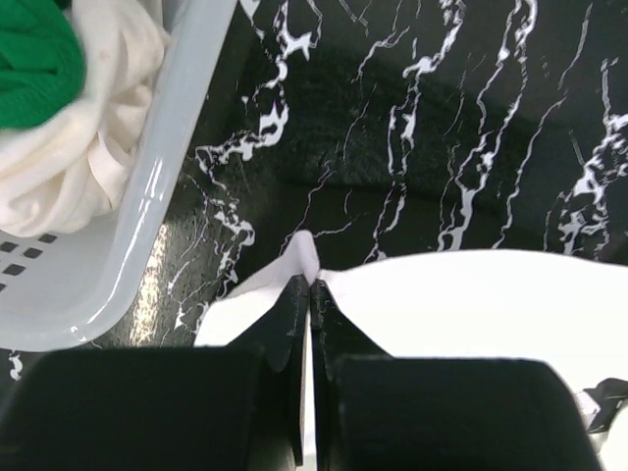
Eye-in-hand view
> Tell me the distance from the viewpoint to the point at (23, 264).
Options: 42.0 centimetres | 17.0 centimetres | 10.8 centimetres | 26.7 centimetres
17.0 centimetres
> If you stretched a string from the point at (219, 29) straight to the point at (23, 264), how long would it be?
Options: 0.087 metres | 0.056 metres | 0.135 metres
0.135 metres
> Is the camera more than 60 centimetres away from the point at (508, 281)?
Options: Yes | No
No
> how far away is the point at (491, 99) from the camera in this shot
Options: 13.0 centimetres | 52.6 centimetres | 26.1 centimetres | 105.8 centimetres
26.1 centimetres
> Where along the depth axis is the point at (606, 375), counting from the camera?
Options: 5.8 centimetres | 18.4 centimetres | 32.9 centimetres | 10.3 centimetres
32.9 centimetres
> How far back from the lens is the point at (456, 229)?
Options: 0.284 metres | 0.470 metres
0.284 metres
